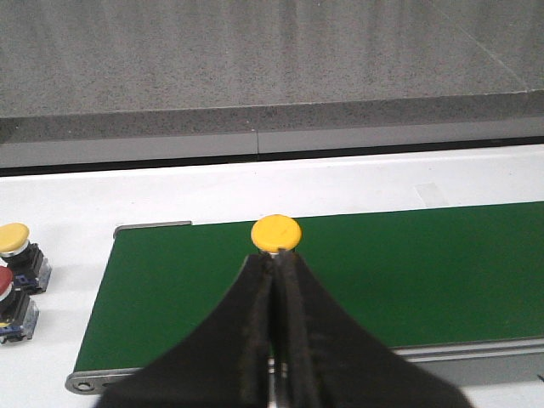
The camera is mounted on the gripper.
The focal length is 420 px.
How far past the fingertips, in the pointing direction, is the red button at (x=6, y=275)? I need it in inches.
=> 9.2 in
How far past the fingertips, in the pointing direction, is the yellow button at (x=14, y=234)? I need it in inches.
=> 11.1 in
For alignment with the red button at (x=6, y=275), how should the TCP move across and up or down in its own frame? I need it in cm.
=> 23.6 cm left, 13.7 cm down
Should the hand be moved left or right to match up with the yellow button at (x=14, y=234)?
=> left
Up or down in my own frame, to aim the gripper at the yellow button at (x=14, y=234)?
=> down
